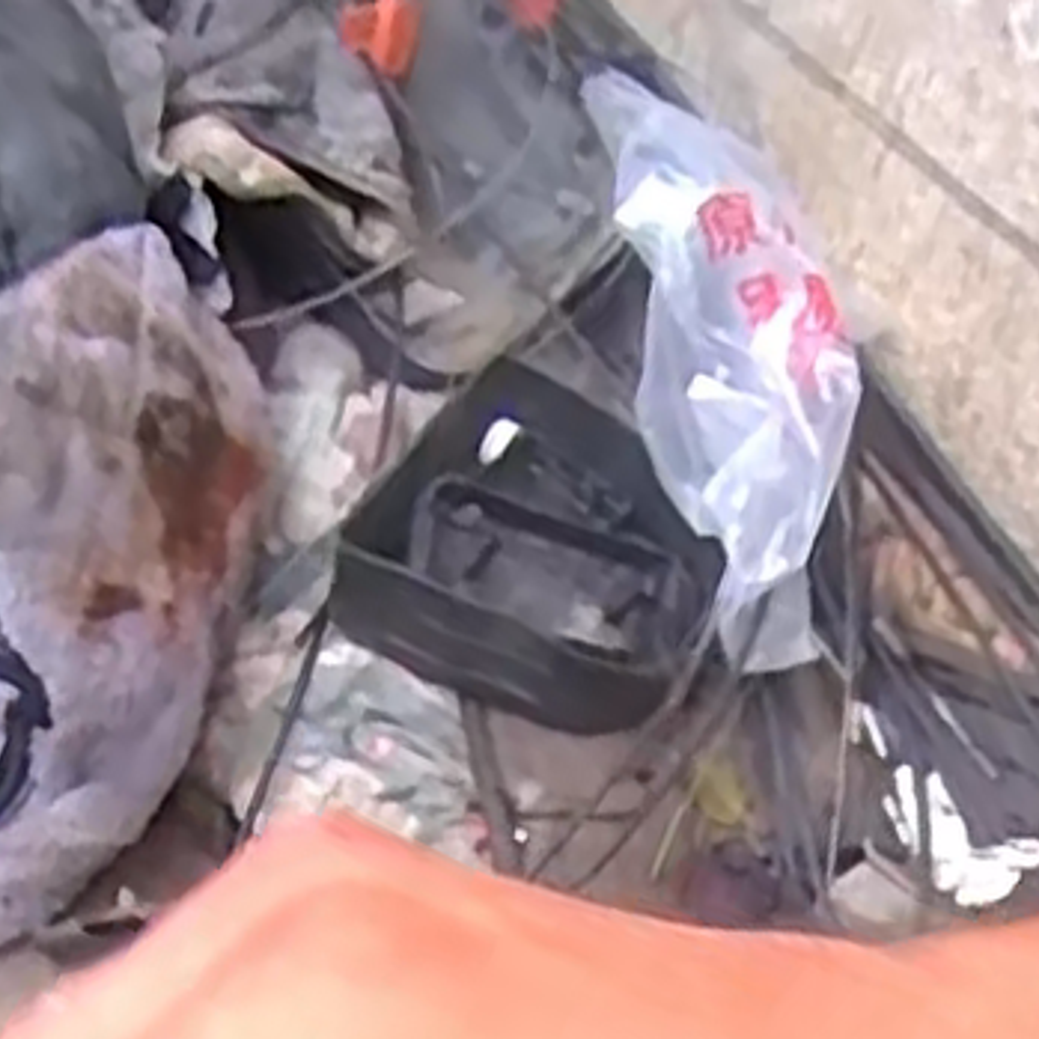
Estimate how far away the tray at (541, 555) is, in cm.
110.3
